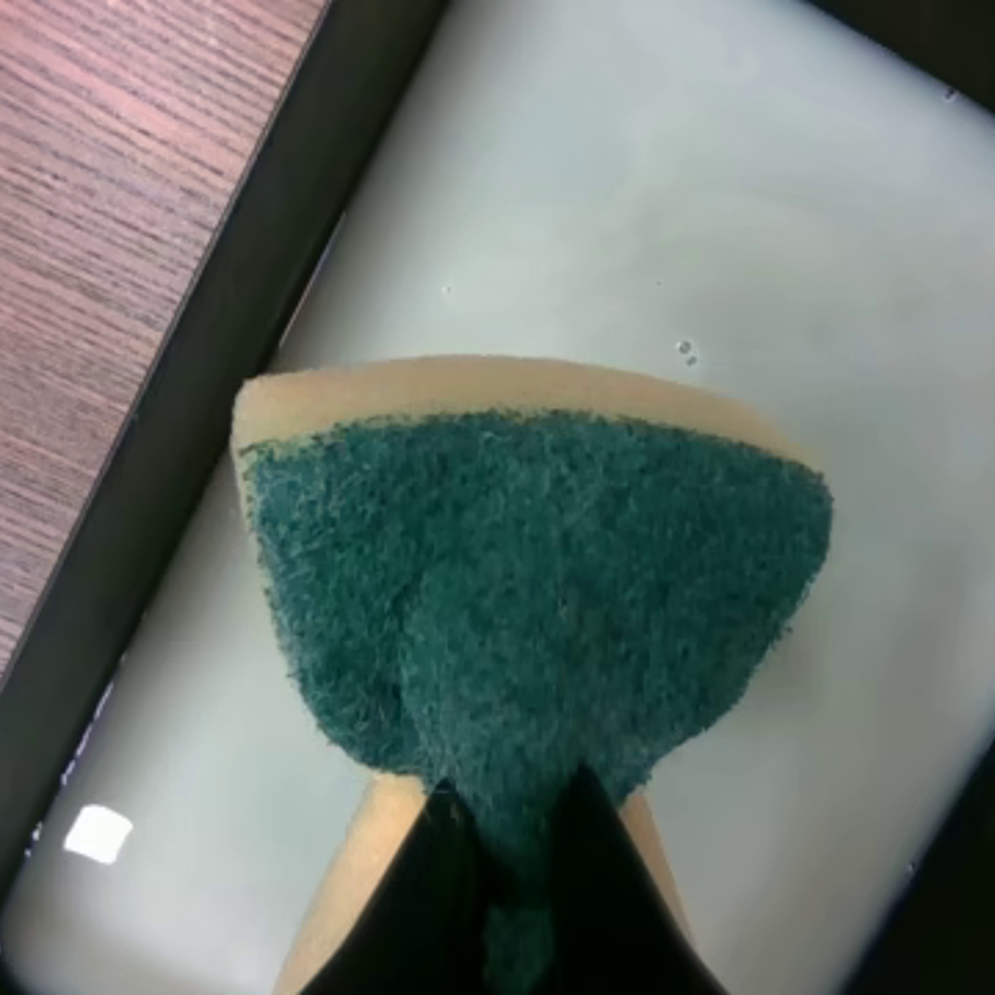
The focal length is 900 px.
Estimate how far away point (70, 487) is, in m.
0.182
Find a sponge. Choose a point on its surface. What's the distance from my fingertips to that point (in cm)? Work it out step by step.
Where the fingertips would meet: at (516, 817), depth: about 9.5 cm
Sponge: at (537, 523), depth: about 8.5 cm
Forward = object depth - fingertip depth = 8.5 - 9.5 = -1.0 cm
Right of the fingertips: about 0.2 cm
Down from the fingertips: about -3.1 cm
Straight-line distance = sqrt(forward^2 + right^2 + down^2) = sqrt((-1.0)^2 + 0.2^2 + (-3.1)^2) = 3.3 cm
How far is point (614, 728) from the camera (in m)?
0.089
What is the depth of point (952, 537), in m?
0.189
